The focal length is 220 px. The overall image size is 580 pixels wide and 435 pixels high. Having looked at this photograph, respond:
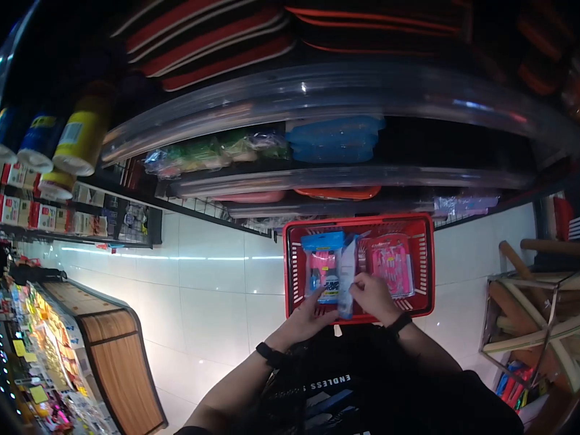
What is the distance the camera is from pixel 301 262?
0.755 meters

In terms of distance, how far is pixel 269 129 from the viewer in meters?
0.327

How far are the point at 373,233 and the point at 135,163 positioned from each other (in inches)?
33.34

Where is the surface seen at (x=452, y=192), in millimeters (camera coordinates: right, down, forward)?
(474, -76, 521)

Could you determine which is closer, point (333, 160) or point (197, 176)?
point (333, 160)

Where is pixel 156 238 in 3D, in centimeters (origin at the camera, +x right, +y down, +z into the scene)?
(-108.1, 16.8, 156.3)

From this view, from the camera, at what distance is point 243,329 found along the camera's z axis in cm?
136.0

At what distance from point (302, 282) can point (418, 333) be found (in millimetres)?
462

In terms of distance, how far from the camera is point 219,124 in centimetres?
21.7

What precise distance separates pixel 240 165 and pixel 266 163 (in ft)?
0.192

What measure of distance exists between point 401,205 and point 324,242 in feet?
1.056

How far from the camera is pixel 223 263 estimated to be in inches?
57.47

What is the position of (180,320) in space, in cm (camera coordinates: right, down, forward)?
(-87.6, 81.8, 147.8)

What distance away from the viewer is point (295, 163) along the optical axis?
1.298ft

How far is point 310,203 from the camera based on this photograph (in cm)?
76.0

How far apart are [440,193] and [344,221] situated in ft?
1.024

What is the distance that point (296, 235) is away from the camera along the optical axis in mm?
763

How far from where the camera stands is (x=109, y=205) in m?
1.111

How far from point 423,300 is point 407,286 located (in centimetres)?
8.1
